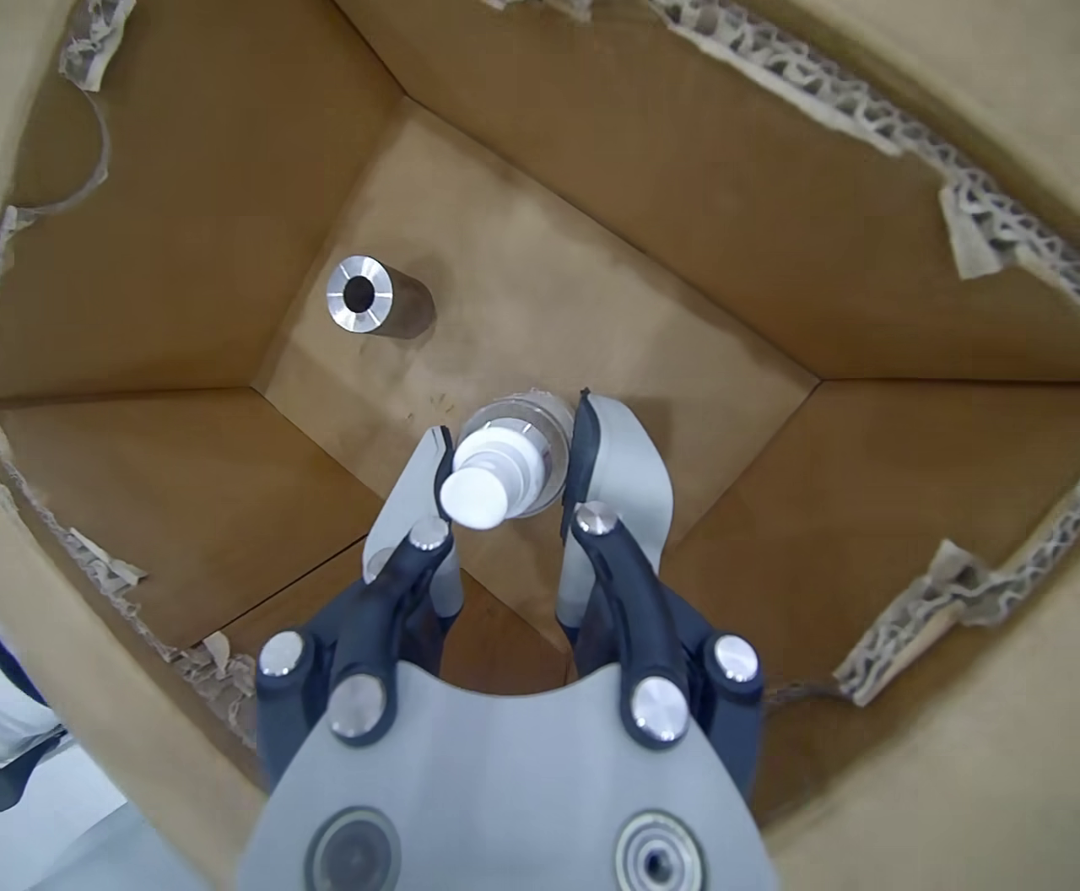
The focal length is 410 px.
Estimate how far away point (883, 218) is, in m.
0.081
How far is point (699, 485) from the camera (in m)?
0.222
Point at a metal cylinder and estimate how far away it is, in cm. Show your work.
Position in the image: (369, 298)
Edge pixels: (327, 289), (433, 304)
Size in pixels = √((433 − 327)² + (304 − 289)²) = 107 px
Actual size ≈ 5.7 cm
Distance = focal length × actual size / size in pixels = 410 × 5.7 / 107 = 21.8 cm
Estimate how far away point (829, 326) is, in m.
0.143
